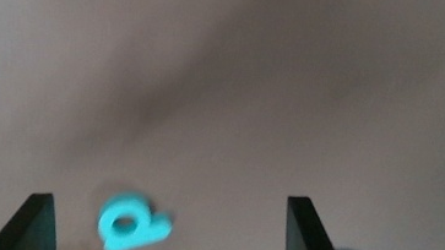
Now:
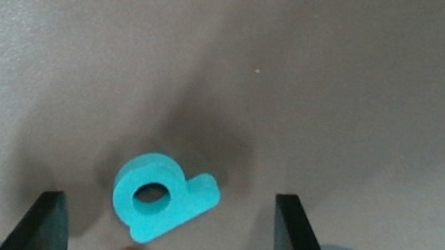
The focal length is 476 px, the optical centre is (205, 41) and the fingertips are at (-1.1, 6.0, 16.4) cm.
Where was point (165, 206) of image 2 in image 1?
[132, 233]
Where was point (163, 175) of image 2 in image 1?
[136, 213]
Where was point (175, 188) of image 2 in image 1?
[142, 222]
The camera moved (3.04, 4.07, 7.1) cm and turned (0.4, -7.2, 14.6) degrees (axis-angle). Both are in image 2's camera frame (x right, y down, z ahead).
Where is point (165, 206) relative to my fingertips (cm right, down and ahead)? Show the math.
Match in image 1: (132, 233)
Lens distortion: small
Without the rotation = (132, 233) rotated by (-0.4, 7.2, -14.6) degrees = (242, 241)
Disparity in x = 242 - 165 = 77 px
Pixels from centre = 242 - 205 = 37 px
Depth = (focal length * move right - pixels from centre * move ahead) / disparity = (476 * 3.04 - 37 * 7.1) / 77 = (1447.04 - 262.7) / 77 = 1184.34 / 77 = 15.4 cm
Right of the camera = (x - centre x) * depth / focal length = (165 - 205) * 15.4 / 476 = -1.3 cm
Down from the camera = (y - centre y) * depth / focal length = (206 - 41) * 15.4 / 476 = 5.3 cm
From the fingertips = (right, down, depth) - fingertips = (-1.3, 5.3, 15.4) - (-1.1, 6.0, 16.4) = (-0.2, -0.7, -1.0) cm
Would the fingertips close on that exact spot? yes
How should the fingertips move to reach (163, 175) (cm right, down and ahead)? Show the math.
Match in image 1: (136, 213)
Lens distortion: small
Without the rotation = (136, 213) rotated by (-0.4, 7.2, -14.6) degrees = (241, 220)
Disparity in x = 241 - 163 = 78 px
Pixels from centre = 241 - 205 = 36 px
Depth = (focal length * move right - pixels from centre * move ahead) / disparity = (476 * 3.04 - 36 * 7.1) / 78 = (1447.04 - 255.6) / 78 = 1191.44 / 78 = 15.3 cm
Right of the camera = (x - centre x) * depth / focal length = (163 - 205) * 15.3 / 476 = -1.4 cm
Down from the camera = (y - centre y) * depth / focal length = (175 - 41) * 15.3 / 476 = 4.3 cm
From the fingertips = (right, down, depth) - fingertips = (-1.4, 4.3, 15.3) - (-1.1, 6.0, 16.4) = (-0.3, -1.7, -1.1) cm
Would the fingertips close on that exact spot? maybe
